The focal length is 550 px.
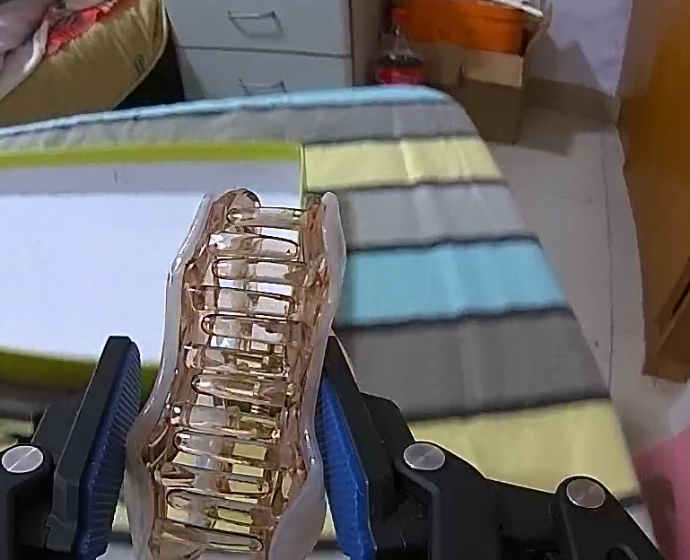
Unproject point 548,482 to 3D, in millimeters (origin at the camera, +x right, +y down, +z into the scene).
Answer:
(85, 81, 202)

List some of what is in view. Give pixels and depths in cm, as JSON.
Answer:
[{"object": "cloth", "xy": [436, 293], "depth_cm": 27.2}]

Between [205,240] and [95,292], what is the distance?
0.618 ft

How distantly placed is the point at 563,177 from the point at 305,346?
118.6 cm

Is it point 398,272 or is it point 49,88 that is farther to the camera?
point 49,88

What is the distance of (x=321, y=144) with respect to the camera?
0.361 metres

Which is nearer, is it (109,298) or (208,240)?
(208,240)

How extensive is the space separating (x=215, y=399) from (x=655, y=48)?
1149 mm

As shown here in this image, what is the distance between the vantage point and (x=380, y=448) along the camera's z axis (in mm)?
83

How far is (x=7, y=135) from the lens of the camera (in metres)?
0.379

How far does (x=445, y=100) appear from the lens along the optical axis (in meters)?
0.403

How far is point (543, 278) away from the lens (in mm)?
276

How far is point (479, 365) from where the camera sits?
24.2 cm

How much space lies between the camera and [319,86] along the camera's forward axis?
1.030 metres

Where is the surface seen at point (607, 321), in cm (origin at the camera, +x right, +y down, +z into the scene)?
(45.8, 8.1, 87.8)

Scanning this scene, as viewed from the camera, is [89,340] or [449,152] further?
[449,152]

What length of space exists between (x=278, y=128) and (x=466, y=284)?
0.600 feet

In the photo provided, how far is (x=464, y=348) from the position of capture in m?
0.249
